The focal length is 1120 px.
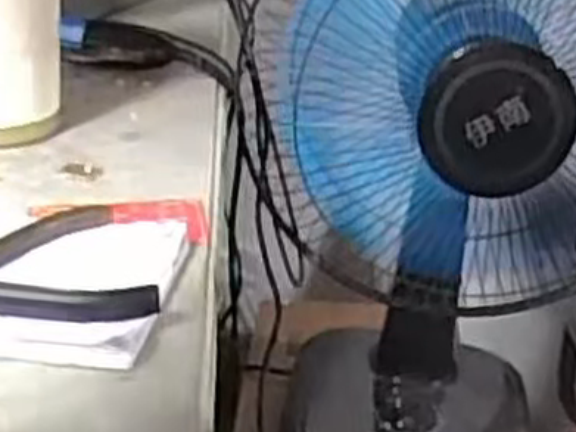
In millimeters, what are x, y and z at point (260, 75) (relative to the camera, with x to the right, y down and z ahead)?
(-19, -95, 754)

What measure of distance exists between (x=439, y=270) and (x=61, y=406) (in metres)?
0.413

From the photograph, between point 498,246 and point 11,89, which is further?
point 498,246

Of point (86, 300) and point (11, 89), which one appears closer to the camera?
point (86, 300)

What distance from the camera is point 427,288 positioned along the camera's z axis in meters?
0.776

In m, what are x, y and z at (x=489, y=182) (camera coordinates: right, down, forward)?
(0.130, -0.022, 0.717)

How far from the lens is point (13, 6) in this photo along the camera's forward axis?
2.100 feet

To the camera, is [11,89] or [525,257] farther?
[525,257]

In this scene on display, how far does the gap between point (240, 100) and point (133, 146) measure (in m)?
0.125

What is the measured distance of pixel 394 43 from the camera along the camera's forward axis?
2.442ft

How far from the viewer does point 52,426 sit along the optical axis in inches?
16.43

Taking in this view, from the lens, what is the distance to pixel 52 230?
1.724 feet

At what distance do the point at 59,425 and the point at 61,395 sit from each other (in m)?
0.020

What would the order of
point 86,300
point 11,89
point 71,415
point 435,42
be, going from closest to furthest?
point 71,415 → point 86,300 → point 11,89 → point 435,42

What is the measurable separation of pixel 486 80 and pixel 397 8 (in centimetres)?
8.5

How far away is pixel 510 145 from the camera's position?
709mm

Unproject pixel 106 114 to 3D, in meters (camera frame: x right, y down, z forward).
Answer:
(-0.112, -0.063, 0.695)

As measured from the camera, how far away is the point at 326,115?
766mm

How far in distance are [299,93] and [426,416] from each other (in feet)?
1.001

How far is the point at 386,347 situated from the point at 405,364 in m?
0.022

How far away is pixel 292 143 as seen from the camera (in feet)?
2.536

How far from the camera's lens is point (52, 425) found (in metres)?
0.419

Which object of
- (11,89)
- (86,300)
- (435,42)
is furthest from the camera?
(435,42)
